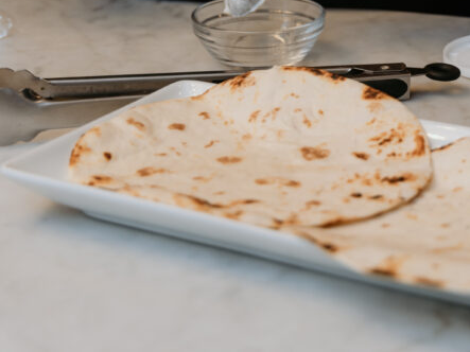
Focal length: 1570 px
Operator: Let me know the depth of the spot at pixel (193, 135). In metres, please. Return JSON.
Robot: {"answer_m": 1.000}
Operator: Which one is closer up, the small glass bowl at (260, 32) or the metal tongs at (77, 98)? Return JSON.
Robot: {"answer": "metal tongs"}
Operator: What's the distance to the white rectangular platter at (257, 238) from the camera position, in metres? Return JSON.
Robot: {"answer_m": 0.874}
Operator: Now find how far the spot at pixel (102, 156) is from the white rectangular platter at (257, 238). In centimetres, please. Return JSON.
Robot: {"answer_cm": 13.1}
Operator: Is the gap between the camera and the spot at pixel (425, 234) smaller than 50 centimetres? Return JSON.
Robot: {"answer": false}
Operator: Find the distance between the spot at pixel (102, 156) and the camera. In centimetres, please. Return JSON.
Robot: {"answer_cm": 94.9}
